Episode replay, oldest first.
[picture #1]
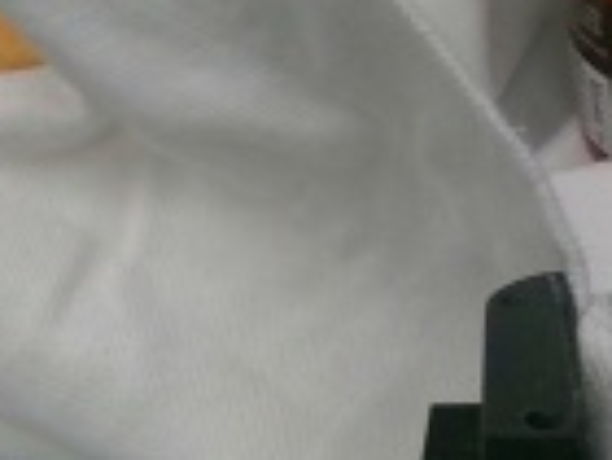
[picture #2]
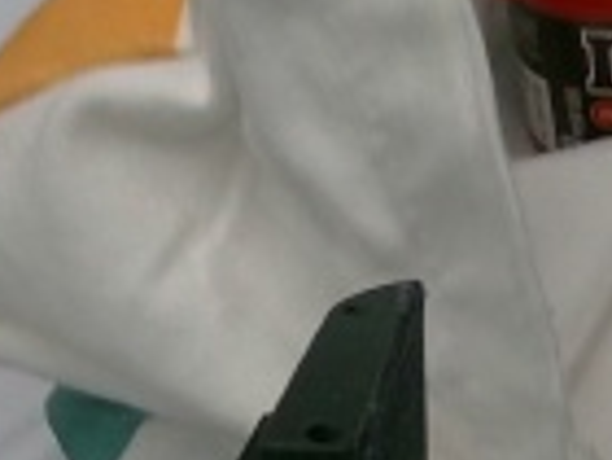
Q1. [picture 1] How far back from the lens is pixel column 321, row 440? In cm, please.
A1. Maybe 13.7 centimetres.

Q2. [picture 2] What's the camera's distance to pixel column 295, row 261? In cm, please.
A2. The camera is 17.8 centimetres from pixel column 295, row 261.

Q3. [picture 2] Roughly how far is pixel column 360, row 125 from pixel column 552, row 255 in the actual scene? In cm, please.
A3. About 7.7 centimetres.

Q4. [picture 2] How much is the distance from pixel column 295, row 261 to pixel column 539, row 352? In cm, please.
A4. Best guess: 5.5 centimetres.

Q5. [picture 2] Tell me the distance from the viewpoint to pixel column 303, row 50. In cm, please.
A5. That's 15.6 centimetres.

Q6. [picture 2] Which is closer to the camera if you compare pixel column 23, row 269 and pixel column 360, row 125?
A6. It's pixel column 360, row 125.

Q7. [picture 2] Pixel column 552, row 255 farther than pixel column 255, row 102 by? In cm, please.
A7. Around 4.4 centimetres deeper.

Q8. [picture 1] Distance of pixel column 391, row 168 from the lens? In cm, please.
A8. Approximately 12.3 centimetres.

